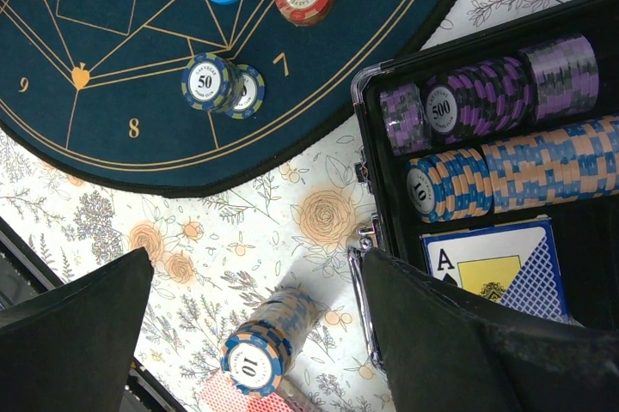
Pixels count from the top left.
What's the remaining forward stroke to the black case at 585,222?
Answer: 4.0 centimeters
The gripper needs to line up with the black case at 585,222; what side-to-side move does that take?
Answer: 17.6 centimeters to the right
